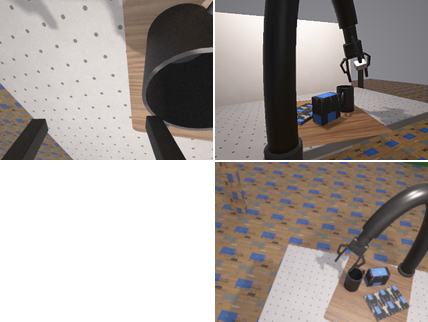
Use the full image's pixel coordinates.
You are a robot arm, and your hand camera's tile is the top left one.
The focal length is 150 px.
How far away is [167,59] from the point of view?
0.090 m

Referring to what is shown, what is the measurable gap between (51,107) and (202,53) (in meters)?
0.323

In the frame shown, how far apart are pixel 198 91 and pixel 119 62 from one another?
4.42 inches

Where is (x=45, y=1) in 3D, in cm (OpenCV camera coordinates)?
(-8.1, -10.5, 19.4)

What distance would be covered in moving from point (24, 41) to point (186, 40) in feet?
0.815

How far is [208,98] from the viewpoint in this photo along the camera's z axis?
13.5 centimetres

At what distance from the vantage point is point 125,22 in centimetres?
18.6

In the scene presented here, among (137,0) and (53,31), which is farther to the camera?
(53,31)

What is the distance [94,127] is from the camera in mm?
359

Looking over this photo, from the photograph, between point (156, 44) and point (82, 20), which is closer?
point (156, 44)

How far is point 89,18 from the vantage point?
7.64 inches

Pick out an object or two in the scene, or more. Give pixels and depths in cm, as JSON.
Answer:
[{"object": "mug", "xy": [184, 76], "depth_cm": 17.3}]

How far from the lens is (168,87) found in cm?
15.9

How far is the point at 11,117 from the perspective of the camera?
1908 mm

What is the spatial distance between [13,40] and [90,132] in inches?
10.59

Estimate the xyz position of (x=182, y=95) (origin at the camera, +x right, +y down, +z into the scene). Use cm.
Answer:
(7.9, 1.6, 15.1)

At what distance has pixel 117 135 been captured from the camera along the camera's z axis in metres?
0.357

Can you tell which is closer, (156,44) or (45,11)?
(156,44)
